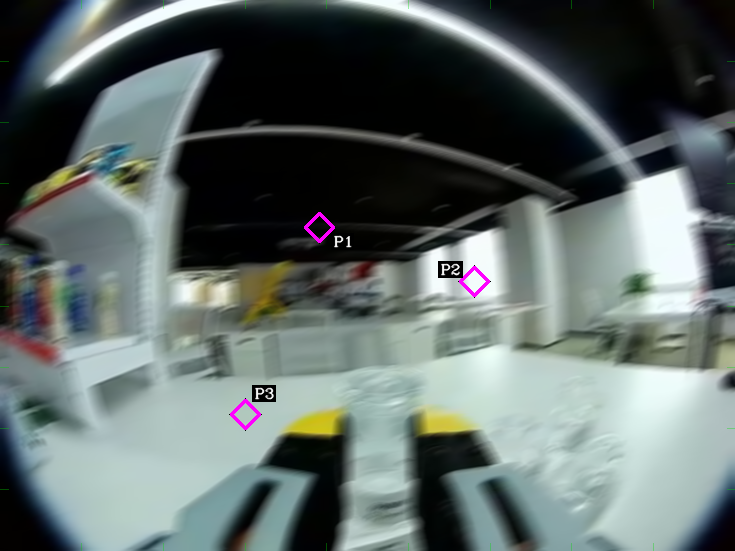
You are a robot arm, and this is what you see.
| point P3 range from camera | 0.5 m |
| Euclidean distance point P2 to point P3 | 5.3 m |
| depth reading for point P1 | 5.0 m |
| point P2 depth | 5.1 m |
